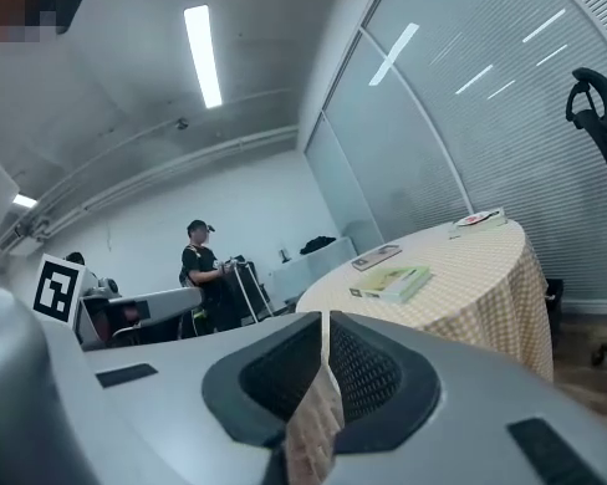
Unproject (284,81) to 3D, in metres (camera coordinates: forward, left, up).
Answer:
(2.398, 0.376, 2.557)

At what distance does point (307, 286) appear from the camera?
2.598 m

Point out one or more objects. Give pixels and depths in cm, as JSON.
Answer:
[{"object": "green book", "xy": [393, 284], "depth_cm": 51.0}]

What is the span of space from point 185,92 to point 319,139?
2176 millimetres

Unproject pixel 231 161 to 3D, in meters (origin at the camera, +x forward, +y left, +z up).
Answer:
(3.049, 1.283, 1.399)

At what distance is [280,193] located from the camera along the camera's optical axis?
311.9 centimetres

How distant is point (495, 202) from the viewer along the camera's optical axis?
738 millimetres

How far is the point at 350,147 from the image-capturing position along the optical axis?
1830 millimetres

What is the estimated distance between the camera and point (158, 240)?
9.194ft

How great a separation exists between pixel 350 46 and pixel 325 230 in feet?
8.373

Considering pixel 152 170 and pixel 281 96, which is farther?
pixel 281 96

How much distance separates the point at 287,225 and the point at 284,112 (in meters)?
2.051

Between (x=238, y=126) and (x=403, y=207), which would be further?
(x=238, y=126)

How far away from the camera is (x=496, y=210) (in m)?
0.537

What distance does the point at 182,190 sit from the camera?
2.900 meters

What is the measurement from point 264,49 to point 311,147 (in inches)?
62.35

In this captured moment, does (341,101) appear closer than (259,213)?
Yes

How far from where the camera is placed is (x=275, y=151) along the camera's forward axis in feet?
10.355
